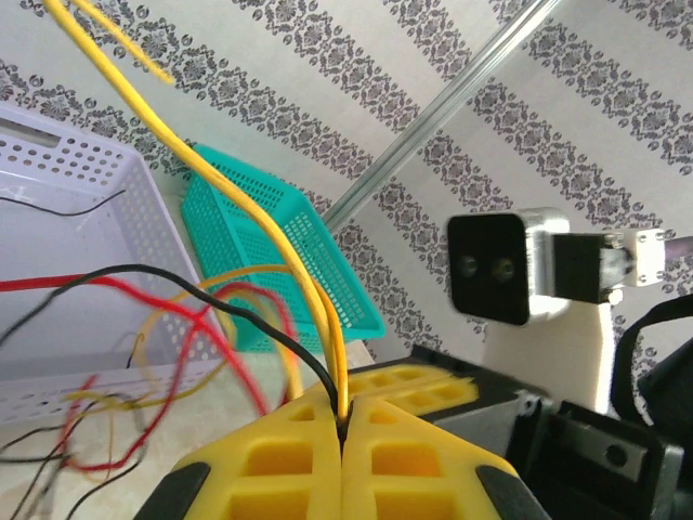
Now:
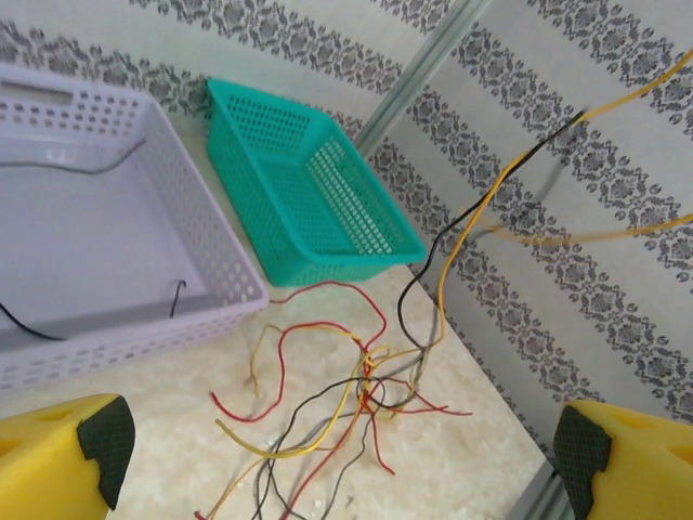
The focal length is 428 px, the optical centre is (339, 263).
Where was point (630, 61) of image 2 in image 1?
[569, 178]
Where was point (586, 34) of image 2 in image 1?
[533, 151]
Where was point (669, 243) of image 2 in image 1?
hidden
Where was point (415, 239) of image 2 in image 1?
[374, 316]
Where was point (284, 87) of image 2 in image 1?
[263, 160]
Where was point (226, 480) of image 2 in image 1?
out of view
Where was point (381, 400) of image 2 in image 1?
hidden
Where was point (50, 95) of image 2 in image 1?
[36, 136]
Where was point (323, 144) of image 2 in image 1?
[293, 218]
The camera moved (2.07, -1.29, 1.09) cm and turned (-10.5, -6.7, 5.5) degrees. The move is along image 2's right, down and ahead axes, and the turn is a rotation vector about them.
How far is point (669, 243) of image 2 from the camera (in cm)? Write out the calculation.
In image 1: hidden, so can't triangulate
Depth by eye ≈ 60.9 cm
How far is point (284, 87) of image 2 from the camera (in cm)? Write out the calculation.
In image 1: (263, 160)
Lens distortion: small
Without the rotation = (263, 160) rotated by (10.5, 6.7, -5.5) degrees = (297, 81)
Disparity in x = 297 − 284 = 13 px
Pixels from centre = 297 − 339 = -42 px
Depth = (focal length × move right − pixels from centre × move ahead) / disparity = (428 × 2.07 − (-42) × 1.09) / 13 = (885.96 − (-45.78)) / 13 = 931.74 / 13 = 71.7 cm
